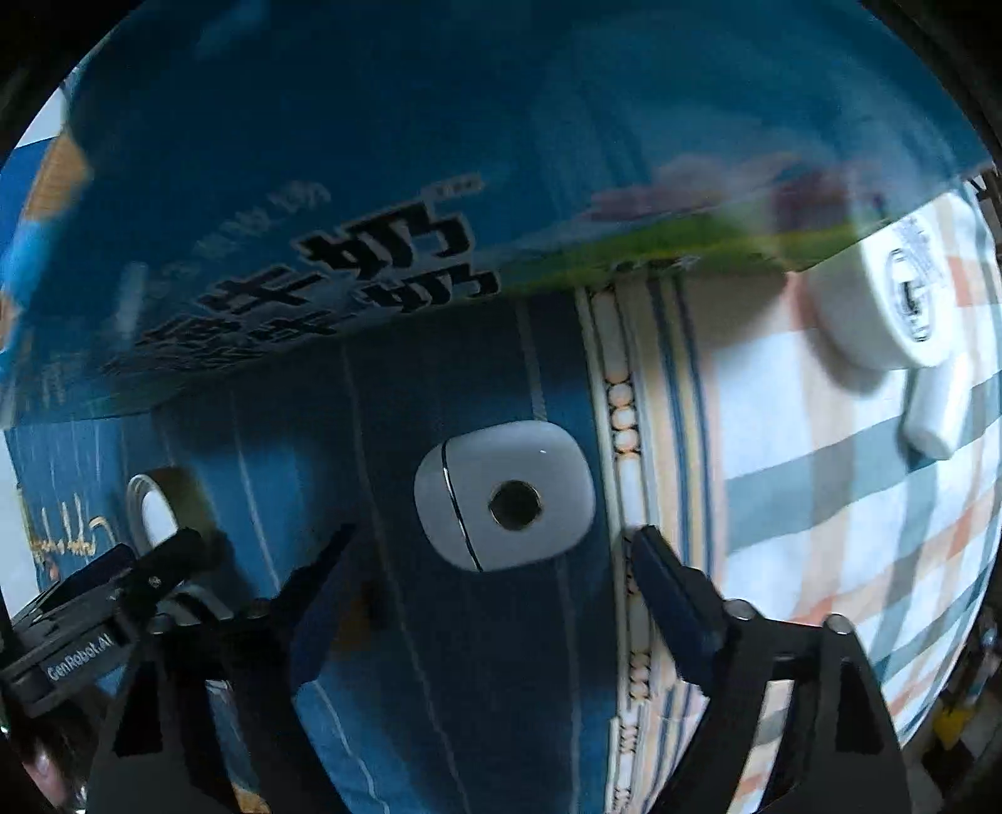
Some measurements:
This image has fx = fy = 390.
**Can I get the width of the white rounded case, in metres?**
0.055 metres

**The checked cloth seen at (815, 476) to the white rounded case seen at (505, 495), how far, in metres?**
0.106 metres

**Compute the depth of the checked cloth in camera coordinates. Give it in metres.**
0.096 metres

